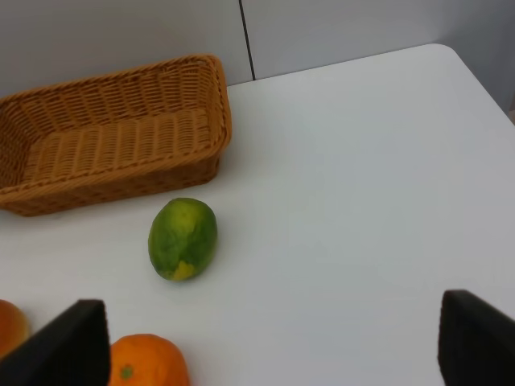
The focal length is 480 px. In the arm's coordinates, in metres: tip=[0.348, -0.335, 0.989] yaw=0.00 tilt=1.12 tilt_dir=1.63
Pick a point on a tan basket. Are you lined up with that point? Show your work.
Tan basket: at (113, 183)
Spot straight below the gripper: below the image
Error right in the image ≈ -0.189 m
Error up in the image ≈ 0.300 m
Image right, in the arm's axes = (cos(yaw), sin(yaw)) = (cos(0.00), sin(0.00)) = (1.000, 0.000)
Image up, in the arm's axes = (-sin(yaw), cos(yaw)) = (0.000, 1.000)
Move = error right × image right + error up × image up = -0.189 × (1.000, 0.000) + 0.300 × (0.000, 1.000) = (-0.189, 0.300) m
Goal = tip + move = (0.348, -0.335) + (-0.189, 0.300) = (0.159, -0.035) m
Distance to move = √((-0.189)² + 0.300²) = 0.355 m
Lined up (within 0.02 m)? 0.355 ≥ 0.02, so no
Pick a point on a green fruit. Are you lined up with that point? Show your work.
Green fruit: at (183, 238)
Spot straight below the gripper: below the image
Error right in the image ≈ -0.099 m
Error up in the image ≈ 0.205 m
Image right, in the arm's axes = (cos(yaw), sin(yaw)) = (cos(0.00), sin(0.00)) = (1.000, 0.000)
Image up, in the arm's axes = (-sin(yaw), cos(yaw)) = (0.000, 1.000)
Move = error right × image right + error up × image up = -0.099 × (1.000, 0.000) + 0.205 × (0.000, 1.000) = (-0.099, 0.205) m
Goal = tip + move = (0.348, -0.335) + (-0.099, 0.205) = (0.249, -0.130) m
Distance to move = √((-0.099)² + 0.205²) = 0.228 m
Lined up (within 0.02 m)? 0.228 ≥ 0.02, so no
